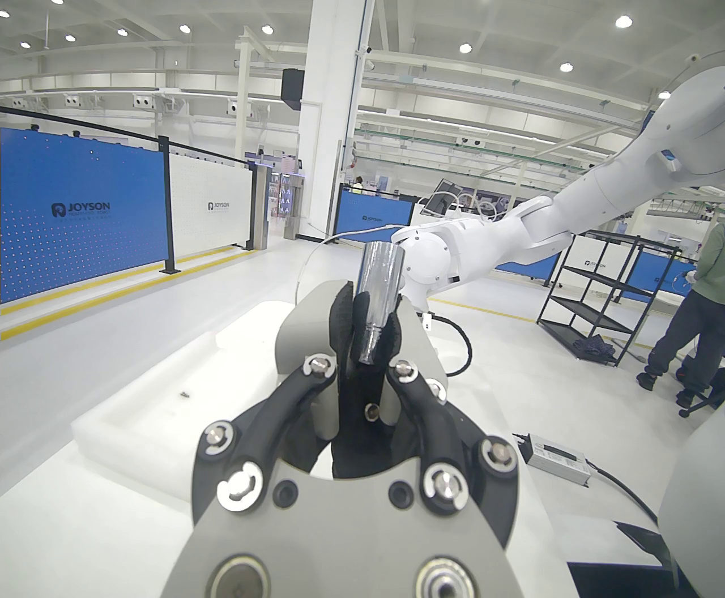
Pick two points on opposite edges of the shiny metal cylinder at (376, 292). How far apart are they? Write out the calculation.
Actual span ≈ 5.4 cm
Edge pixels: (363, 362), (387, 242)
Span in the image = √((387 − 363)² + (362 − 242)²) = 122 px
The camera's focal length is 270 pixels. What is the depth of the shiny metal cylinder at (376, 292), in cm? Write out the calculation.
Distance from the camera = focal length × actual span ÷ span in the image = 270 × 5.4 ÷ 122 = 12.0 cm
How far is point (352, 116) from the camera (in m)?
4.59
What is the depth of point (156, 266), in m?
2.58
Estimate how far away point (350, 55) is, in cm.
407.1
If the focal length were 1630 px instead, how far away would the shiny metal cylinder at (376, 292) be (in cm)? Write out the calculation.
Distance from the camera = focal length × actual span ÷ span in the image = 1630 × 5.4 ÷ 122 = 72.1 cm
